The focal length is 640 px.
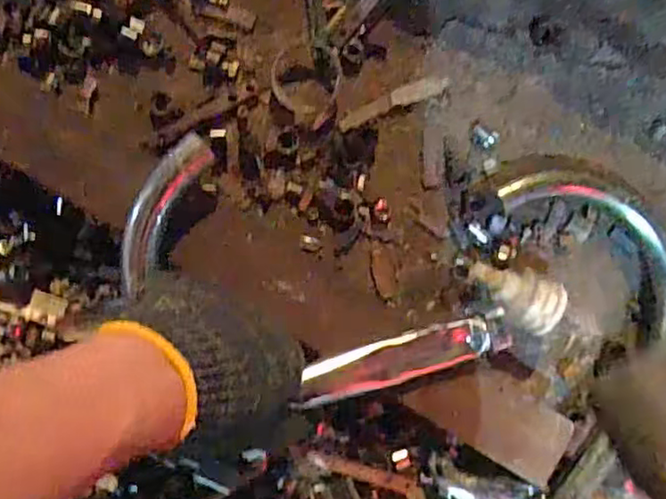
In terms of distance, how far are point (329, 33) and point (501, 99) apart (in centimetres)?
13.3

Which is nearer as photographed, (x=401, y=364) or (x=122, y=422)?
(x=122, y=422)

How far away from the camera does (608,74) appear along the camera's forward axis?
479 mm

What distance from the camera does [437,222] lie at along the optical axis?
469 millimetres

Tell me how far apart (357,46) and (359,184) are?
0.311 ft

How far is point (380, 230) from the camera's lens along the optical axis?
461 millimetres

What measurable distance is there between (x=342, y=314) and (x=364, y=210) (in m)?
0.075

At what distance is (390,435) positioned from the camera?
18.34 inches

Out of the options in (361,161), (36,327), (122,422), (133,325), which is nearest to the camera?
(122,422)

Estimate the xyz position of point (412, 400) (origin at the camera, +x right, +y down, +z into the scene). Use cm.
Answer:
(5.2, 9.9, 42.5)

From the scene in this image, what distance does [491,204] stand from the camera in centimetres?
47.2

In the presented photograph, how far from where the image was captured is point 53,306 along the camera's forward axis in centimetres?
41.5

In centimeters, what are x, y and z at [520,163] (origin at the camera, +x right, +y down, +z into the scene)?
(13.7, -6.3, 48.2)

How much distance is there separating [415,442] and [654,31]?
0.339 m

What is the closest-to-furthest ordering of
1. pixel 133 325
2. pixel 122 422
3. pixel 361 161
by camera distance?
1. pixel 122 422
2. pixel 133 325
3. pixel 361 161

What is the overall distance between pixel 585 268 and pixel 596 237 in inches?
0.97

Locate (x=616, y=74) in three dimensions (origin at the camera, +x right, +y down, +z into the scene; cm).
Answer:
(20.5, -12.7, 47.9)

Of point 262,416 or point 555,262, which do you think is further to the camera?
point 555,262

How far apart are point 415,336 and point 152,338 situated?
0.179 meters

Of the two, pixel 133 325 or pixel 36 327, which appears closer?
pixel 133 325

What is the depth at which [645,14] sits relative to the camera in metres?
0.468

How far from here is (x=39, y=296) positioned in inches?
16.27

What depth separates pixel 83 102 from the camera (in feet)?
1.389
